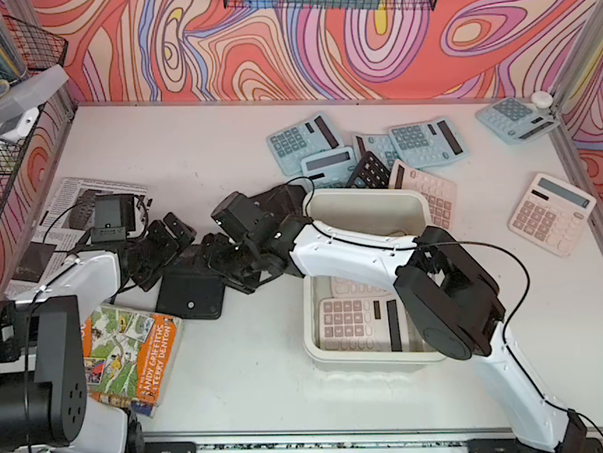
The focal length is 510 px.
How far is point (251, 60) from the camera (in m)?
1.18
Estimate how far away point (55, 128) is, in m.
1.22
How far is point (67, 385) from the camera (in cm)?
45.1
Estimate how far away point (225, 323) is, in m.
0.90
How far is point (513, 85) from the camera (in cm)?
124.6
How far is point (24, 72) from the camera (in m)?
0.81
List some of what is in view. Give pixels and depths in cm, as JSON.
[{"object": "blue calculator far corner", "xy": [511, 119], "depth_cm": 117.0}, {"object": "blue calculator", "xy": [292, 145], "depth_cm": 113.1}, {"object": "grey stapler in basket", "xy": [15, 114], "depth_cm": 73.4}, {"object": "blue calculator", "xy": [419, 143], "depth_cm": 111.4}, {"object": "black calculator under pile", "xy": [373, 171], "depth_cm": 102.4}]
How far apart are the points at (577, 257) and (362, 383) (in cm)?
48.5
